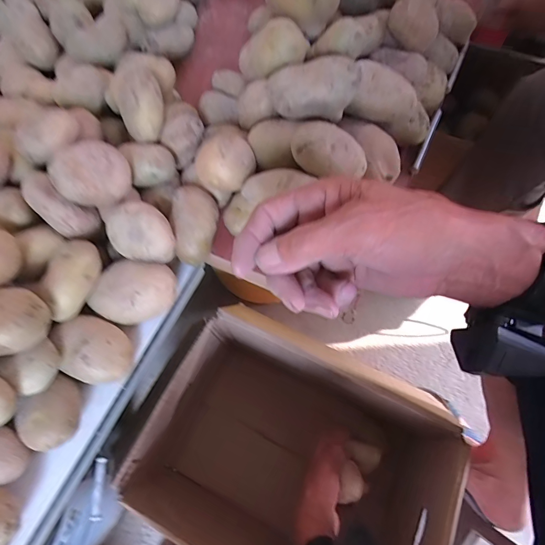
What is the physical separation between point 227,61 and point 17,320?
0.45 meters

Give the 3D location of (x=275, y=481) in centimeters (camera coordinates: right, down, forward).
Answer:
(0.6, 38.3, 66.9)

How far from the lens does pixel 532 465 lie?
0.36m

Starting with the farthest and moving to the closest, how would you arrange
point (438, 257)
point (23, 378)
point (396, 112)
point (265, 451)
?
point (265, 451) → point (396, 112) → point (23, 378) → point (438, 257)

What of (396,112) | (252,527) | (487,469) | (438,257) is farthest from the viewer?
(252,527)

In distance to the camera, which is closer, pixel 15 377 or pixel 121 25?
pixel 15 377

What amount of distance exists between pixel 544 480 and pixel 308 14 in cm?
54.8

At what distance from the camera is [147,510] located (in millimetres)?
475

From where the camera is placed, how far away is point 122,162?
1.201ft

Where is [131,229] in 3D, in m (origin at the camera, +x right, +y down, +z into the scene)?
(-0.137, -0.041, 0.355)

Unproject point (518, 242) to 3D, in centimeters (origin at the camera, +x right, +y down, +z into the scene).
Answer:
(14.3, -1.8, 21.2)

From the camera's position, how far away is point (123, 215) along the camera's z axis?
1.170ft

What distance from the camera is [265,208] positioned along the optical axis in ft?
0.78

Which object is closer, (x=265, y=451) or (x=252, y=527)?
(x=252, y=527)

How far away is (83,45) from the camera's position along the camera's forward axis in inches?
18.62

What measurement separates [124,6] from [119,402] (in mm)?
527

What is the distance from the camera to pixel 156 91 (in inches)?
15.65

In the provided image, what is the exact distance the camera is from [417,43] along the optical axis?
0.41m

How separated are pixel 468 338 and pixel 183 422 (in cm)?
60.2

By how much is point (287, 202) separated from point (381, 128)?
24.0 cm

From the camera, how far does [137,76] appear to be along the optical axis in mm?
390

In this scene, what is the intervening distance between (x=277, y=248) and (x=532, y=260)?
0.15 meters
